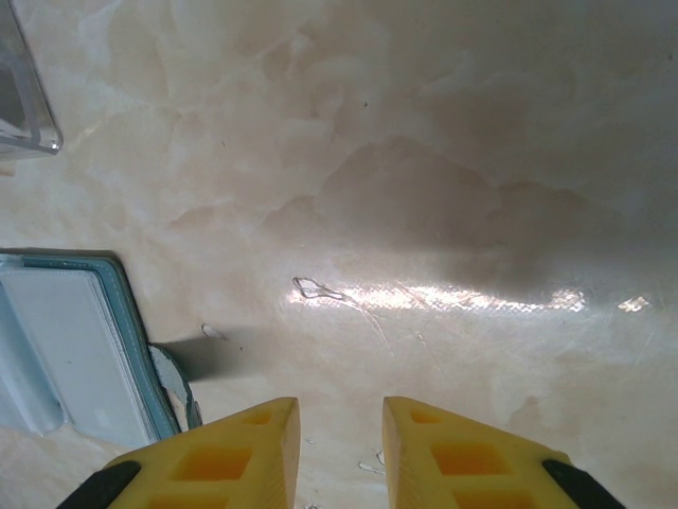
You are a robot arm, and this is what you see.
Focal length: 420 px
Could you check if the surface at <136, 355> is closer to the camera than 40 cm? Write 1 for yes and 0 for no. 1
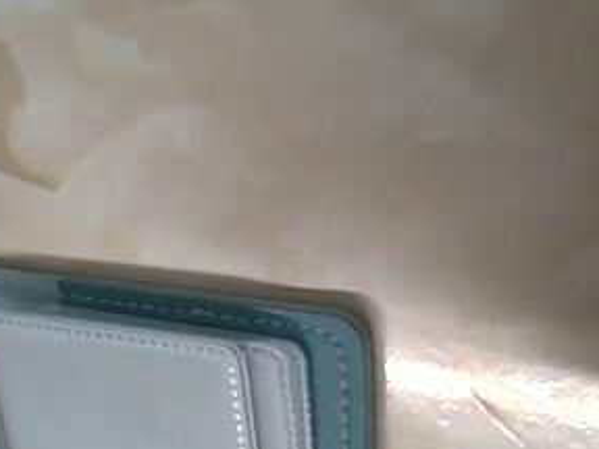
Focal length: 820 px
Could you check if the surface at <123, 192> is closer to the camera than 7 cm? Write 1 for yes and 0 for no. 0
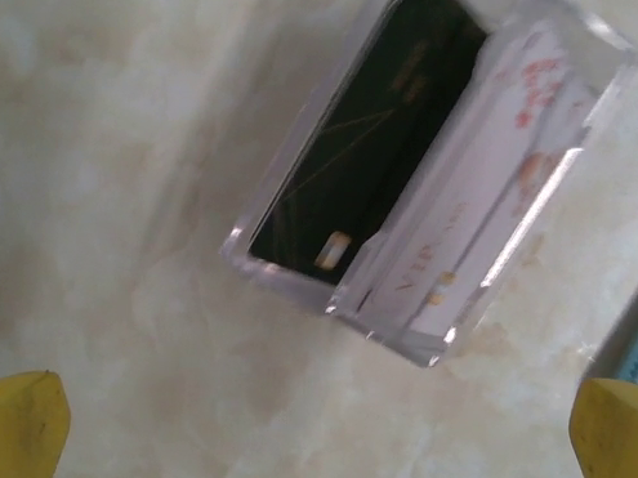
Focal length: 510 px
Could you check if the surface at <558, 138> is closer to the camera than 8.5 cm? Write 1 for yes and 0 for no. 0
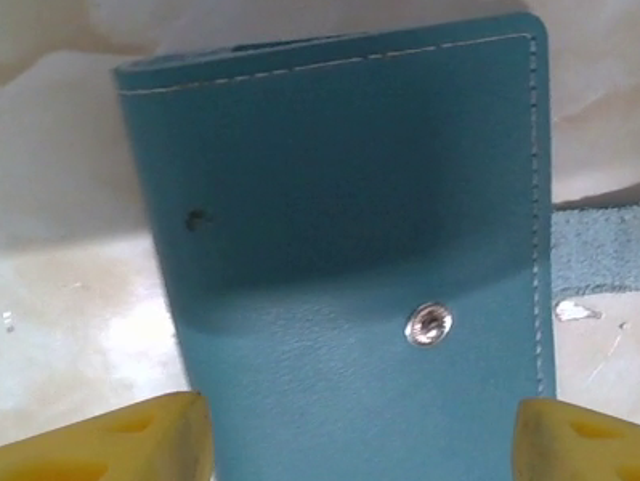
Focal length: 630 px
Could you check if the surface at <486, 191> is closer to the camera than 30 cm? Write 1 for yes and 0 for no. 1
